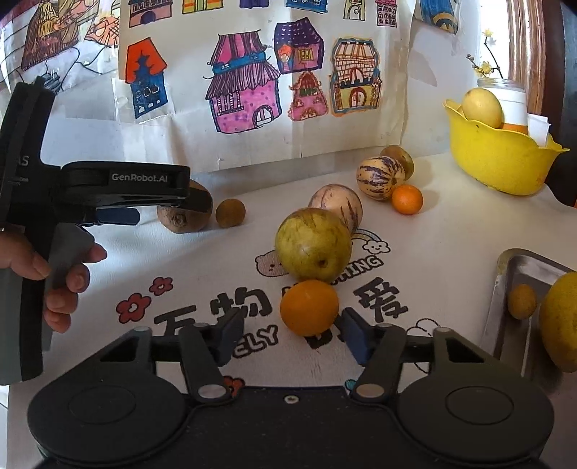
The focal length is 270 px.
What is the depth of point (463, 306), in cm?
16.6
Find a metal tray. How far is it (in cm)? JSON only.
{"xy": [511, 341], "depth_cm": 13.3}
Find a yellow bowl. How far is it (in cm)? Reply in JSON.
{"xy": [505, 160], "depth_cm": 25.1}
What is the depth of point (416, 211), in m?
0.256
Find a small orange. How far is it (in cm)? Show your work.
Location: (309, 306)
Endpoints: (285, 324), (335, 291)
Apparent span = √((335 - 285)² + (324 - 291)²) = 60 px
Physical span ≈ 3.5 cm
Distance from the camera = focal length × physical span / apparent span = 270 × 3.5 / 60 = 15.8 cm
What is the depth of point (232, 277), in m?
0.206
